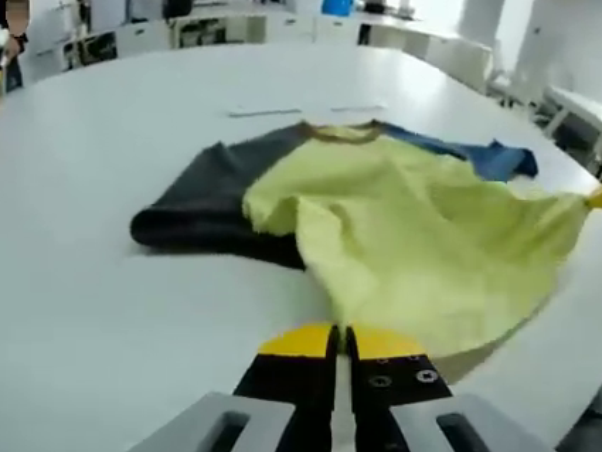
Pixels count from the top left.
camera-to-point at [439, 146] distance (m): 0.418
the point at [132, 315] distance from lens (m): 0.206
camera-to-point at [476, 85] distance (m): 2.783
